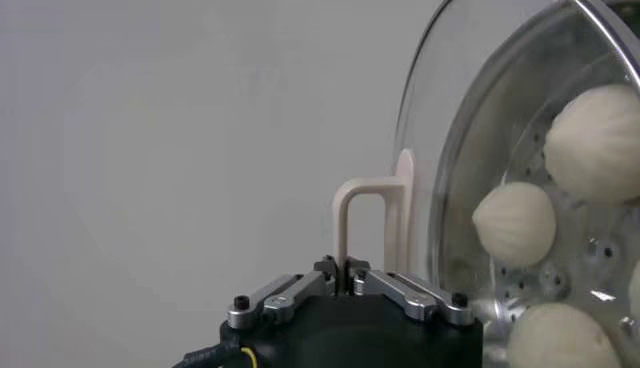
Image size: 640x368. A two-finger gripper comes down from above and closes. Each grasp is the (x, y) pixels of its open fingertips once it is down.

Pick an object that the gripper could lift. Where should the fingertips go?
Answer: [[508, 272], [517, 176]]

